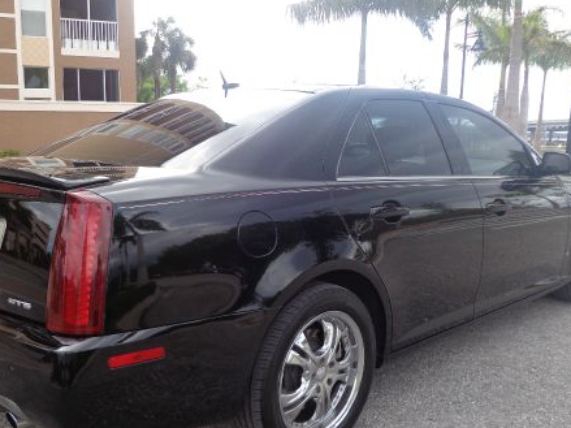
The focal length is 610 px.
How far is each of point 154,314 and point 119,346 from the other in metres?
0.15

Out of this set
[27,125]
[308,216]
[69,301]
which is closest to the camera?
[69,301]

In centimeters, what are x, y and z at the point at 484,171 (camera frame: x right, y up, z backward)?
(116, 25, -364)

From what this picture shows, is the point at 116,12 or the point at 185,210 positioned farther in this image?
the point at 116,12

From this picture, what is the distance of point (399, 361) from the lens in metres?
3.65

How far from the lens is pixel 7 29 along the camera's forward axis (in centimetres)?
2106

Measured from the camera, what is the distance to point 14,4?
2107 cm

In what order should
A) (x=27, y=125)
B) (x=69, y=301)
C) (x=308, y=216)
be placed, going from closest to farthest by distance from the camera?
(x=69, y=301) < (x=308, y=216) < (x=27, y=125)

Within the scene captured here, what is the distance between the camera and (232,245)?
7.21ft

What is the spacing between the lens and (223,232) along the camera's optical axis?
219 centimetres

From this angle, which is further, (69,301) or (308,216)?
(308,216)

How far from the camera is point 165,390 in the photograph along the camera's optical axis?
208cm

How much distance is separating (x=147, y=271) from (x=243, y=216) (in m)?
0.44

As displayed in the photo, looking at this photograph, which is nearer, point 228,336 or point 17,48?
point 228,336

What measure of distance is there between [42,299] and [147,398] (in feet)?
1.59

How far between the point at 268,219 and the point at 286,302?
33cm

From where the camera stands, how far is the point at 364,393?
2765mm

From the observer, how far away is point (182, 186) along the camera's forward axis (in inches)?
86.3

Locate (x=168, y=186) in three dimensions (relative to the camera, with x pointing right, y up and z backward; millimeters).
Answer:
(-418, 97, -2162)

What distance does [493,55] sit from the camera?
123 ft

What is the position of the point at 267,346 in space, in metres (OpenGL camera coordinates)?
(-0.07, -0.50, -2.31)

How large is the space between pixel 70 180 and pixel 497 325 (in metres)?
3.29

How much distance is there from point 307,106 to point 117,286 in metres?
1.30
